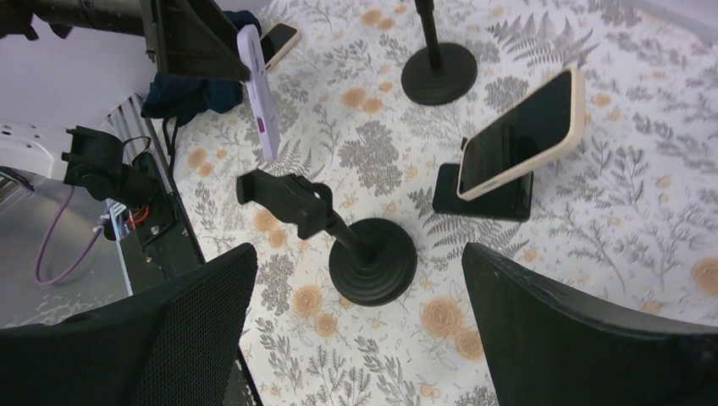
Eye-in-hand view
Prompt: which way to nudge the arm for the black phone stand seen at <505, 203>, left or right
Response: I'm going with right.

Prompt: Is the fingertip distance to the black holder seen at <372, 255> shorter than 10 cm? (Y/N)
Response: N

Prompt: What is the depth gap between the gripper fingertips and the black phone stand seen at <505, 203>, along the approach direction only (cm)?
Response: Around 20.1 cm forward.

